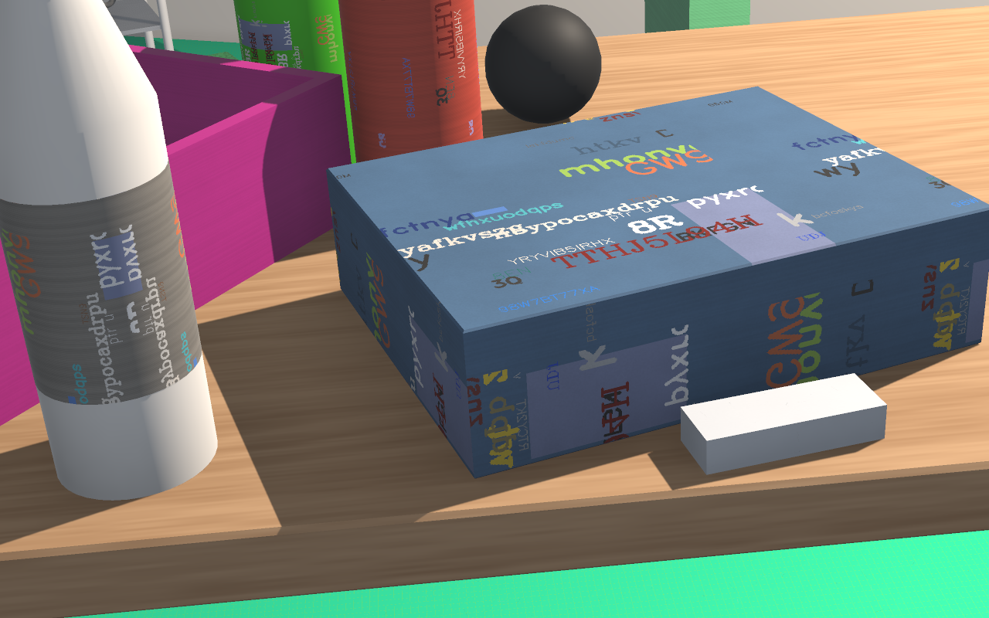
Pick the nearer of the box seen at (x=649, y=269) and the ball seen at (x=542, y=64).

the box

Pick the nearer of pixel (x=186, y=325) and pixel (x=732, y=168).

pixel (x=186, y=325)

Pick the nearer of the block seen at (x=782, y=423) and pixel (x=219, y=95).

the block seen at (x=782, y=423)

Pick the nearer of pixel (x=436, y=140) and pixel (x=828, y=404).

pixel (x=828, y=404)

Checking: how far is pixel (x=419, y=299) from my camera right now? In cm, please.

52.1 cm

